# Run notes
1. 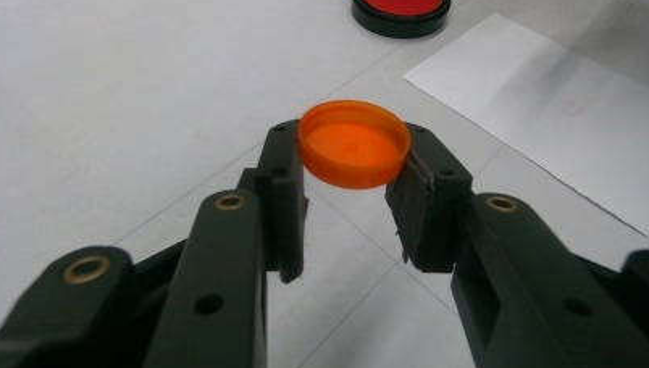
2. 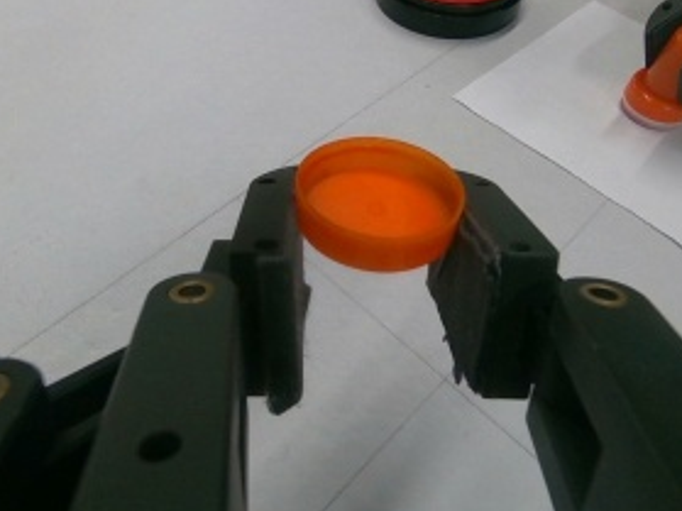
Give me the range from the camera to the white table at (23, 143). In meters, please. Maybe 0.196m.
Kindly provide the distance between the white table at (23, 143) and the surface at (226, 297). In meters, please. Just about 0.167m.
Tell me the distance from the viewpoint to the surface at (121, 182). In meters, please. The depth is 0.187m.
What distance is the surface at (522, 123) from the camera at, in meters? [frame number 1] 0.196m, roughly.
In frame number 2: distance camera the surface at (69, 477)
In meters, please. About 0.060m.
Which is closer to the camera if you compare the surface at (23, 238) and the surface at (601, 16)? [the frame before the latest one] The surface at (23, 238) is nearer.
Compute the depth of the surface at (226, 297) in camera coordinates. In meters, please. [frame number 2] Its depth is about 0.073m.
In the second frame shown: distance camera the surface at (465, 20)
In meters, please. 0.231m from the camera.
